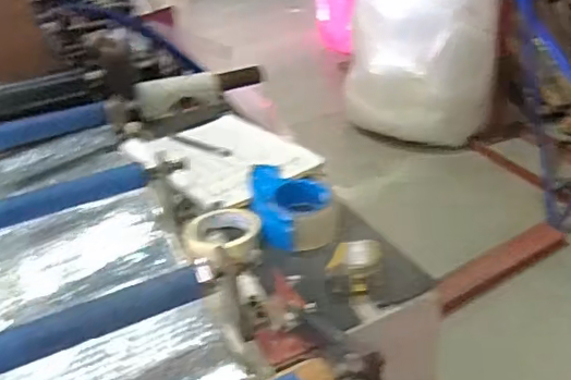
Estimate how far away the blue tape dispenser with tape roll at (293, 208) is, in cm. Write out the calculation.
Edge pixels: (251, 207), (336, 207)
True size ~ 11.6 cm
Size in the image = 336 - 251 = 85 px
Focal length ~ 610 px
Distance from the camera = focal length * true size / size in the image = 610 * 11.6 / 85 = 83.2 cm
